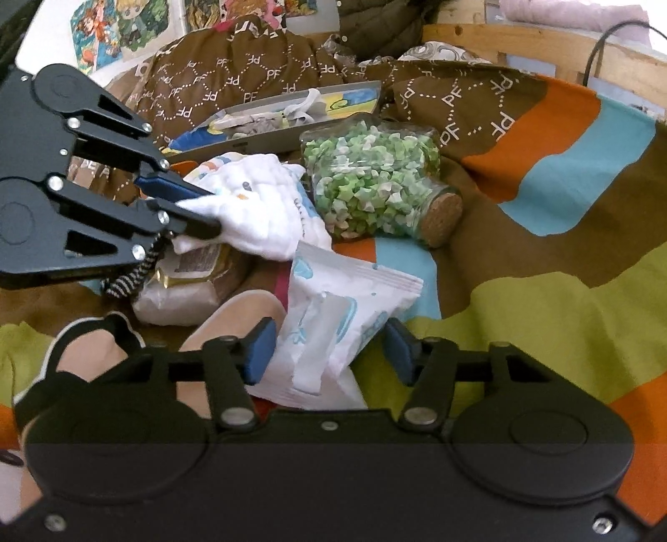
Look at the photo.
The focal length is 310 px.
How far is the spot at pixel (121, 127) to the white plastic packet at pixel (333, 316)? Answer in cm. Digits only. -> 17.3
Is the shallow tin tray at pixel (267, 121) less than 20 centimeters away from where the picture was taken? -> No
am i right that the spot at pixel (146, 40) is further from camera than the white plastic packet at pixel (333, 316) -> Yes
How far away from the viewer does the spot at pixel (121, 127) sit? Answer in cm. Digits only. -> 14.9
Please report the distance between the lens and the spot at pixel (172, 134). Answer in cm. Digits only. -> 56.4
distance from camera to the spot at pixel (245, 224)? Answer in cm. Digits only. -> 19.1
